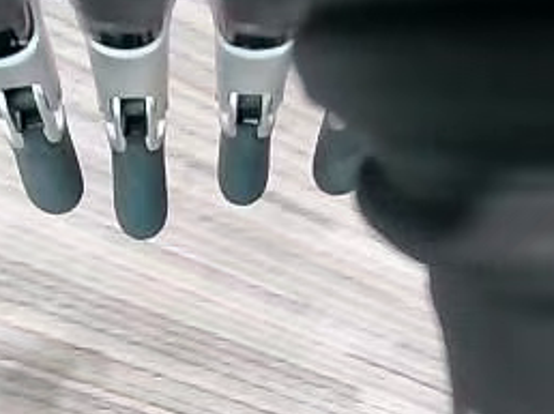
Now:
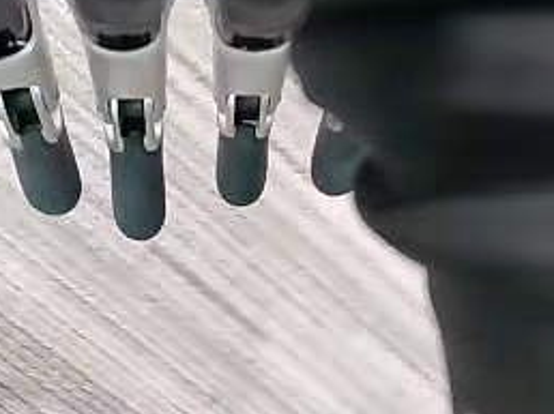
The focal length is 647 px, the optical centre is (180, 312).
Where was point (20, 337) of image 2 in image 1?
[90, 297]
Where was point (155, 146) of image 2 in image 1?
on the gripper
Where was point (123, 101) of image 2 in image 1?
on the gripper
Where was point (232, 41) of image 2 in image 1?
on the gripper
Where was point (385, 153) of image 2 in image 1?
on the gripper
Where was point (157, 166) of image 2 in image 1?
on the gripper
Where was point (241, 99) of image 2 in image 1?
on the gripper
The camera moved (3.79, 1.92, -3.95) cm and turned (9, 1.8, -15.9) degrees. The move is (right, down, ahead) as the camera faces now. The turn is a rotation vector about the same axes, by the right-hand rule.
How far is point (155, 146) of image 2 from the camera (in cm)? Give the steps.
In image 1: it moves with the camera, so can't triangulate
Estimated depth: about 15.1 cm
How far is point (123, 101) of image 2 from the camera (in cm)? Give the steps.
In image 1: it moves with the camera, so can't triangulate
Estimated depth: about 13.5 cm
